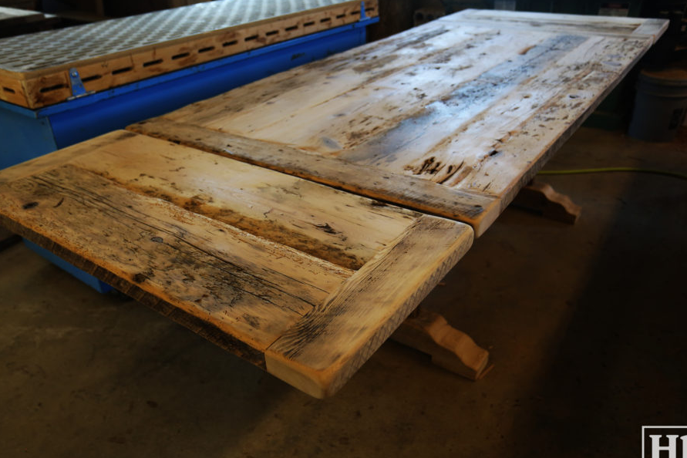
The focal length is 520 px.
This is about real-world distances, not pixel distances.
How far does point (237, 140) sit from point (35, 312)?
52.3 inches

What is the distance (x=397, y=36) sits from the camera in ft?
7.89

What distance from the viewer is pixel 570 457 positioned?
1514 mm

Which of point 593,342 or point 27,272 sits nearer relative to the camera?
point 593,342

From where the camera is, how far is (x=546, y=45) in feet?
7.19

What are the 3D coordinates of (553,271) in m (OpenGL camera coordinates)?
(0.93, -0.19, -2.32)

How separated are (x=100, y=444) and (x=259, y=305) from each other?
1123mm

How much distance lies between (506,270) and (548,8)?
2183 mm

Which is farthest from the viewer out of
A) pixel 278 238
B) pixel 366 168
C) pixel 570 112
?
pixel 570 112

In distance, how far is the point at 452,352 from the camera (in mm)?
1746

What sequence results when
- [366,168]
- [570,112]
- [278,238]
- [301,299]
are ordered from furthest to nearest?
[570,112] > [366,168] > [278,238] > [301,299]

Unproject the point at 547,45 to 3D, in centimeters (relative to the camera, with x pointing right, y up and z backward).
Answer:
(84, 76, -219)

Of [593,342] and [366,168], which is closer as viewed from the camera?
[366,168]

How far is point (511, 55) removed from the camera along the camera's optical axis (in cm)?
208

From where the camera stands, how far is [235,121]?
5.08 ft

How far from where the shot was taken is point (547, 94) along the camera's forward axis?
1.63 metres

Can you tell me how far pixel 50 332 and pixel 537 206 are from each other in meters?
2.34

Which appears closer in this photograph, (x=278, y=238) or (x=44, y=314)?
(x=278, y=238)

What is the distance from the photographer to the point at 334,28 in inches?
105

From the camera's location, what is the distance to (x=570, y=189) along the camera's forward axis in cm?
302

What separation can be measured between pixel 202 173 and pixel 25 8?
342 cm

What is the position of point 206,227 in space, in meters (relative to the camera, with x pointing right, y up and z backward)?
(-0.27, 0.00, -1.00)

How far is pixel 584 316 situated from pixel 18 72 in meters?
2.13
